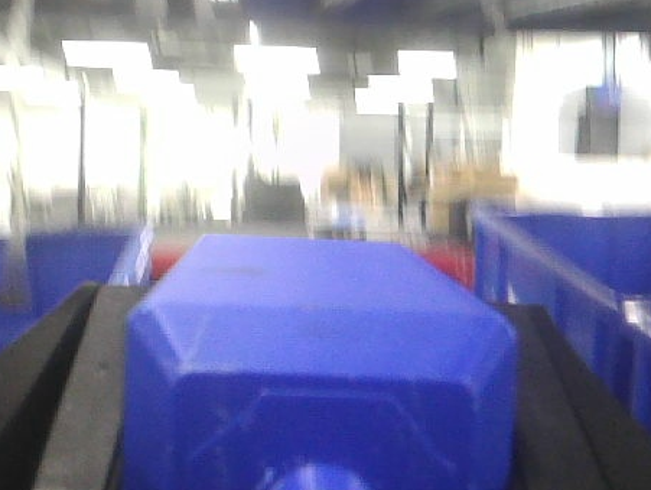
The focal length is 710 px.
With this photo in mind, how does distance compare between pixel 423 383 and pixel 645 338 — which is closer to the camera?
pixel 423 383

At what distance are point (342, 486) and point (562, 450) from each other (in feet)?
0.092

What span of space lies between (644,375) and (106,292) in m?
0.622

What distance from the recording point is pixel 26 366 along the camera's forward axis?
0.093m

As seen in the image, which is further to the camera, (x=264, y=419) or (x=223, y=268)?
(x=223, y=268)

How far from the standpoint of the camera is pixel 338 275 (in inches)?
4.21

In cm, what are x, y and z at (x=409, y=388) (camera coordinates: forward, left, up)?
(7.9, -0.9, -1.5)

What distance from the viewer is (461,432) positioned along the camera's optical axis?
80mm

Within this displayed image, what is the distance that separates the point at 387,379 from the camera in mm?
79

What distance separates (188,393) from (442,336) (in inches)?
1.22

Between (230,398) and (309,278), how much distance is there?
3.1cm

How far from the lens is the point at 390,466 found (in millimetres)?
80

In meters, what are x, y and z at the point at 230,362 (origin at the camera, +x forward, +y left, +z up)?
(0.077, 0.010, -0.013)

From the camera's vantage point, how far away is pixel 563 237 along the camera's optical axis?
1.159 metres

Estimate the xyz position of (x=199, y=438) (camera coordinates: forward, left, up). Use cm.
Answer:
(7.7, 1.3, -2.0)

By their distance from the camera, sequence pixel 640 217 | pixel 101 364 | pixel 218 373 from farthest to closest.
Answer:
pixel 640 217, pixel 101 364, pixel 218 373

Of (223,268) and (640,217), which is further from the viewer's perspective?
(640,217)

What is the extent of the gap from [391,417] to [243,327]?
0.065ft

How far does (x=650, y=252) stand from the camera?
3.933 feet

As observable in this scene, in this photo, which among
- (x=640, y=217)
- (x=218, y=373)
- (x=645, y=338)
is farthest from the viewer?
(x=640, y=217)

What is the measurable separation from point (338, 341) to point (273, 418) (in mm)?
12

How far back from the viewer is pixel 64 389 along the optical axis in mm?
96

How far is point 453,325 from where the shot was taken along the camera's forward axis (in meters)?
0.089
